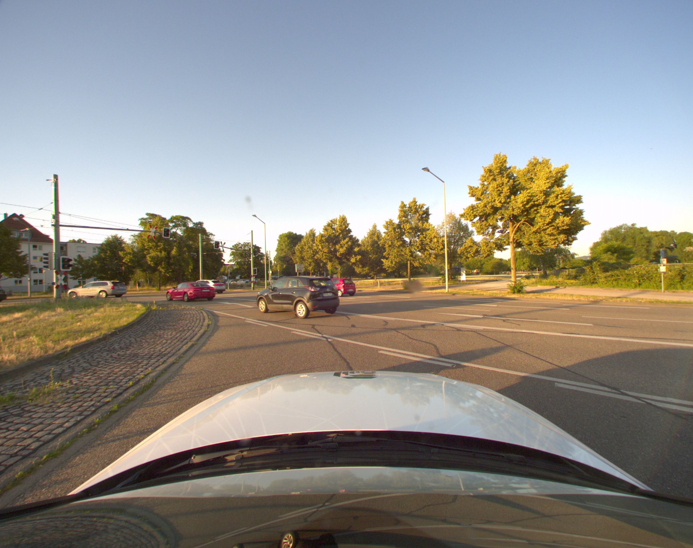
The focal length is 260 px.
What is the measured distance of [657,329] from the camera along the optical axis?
708 cm

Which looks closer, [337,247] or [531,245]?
[531,245]

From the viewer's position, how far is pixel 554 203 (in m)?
15.6

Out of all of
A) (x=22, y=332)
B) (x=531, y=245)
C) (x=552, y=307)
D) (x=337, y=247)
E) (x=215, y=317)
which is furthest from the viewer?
(x=337, y=247)

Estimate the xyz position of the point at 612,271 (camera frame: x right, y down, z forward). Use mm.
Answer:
(23369, -118, 23222)

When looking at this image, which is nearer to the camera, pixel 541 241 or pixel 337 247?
pixel 541 241

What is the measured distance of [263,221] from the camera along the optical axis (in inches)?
1470

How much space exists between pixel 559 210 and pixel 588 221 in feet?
11.0

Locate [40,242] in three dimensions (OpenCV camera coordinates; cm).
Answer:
(-7377, -693, 6157)

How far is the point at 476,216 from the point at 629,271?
1355 centimetres

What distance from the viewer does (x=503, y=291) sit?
69.4 feet

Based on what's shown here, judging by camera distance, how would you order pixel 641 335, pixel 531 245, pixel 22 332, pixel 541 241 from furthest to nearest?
pixel 531 245
pixel 541 241
pixel 22 332
pixel 641 335

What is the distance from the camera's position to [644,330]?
6.93 m

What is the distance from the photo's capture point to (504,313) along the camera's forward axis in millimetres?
10215

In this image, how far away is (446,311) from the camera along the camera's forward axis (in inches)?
432

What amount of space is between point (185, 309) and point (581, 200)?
25484 mm

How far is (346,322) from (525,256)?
46.0m

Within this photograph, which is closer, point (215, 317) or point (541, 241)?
point (215, 317)

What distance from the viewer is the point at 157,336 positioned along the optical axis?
6.46 m

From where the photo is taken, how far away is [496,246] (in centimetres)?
2000

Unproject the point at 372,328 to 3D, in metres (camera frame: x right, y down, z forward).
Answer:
(0.61, 1.61, 7.53)

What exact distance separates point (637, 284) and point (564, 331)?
2161cm

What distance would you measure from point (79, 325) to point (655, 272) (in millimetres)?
34221
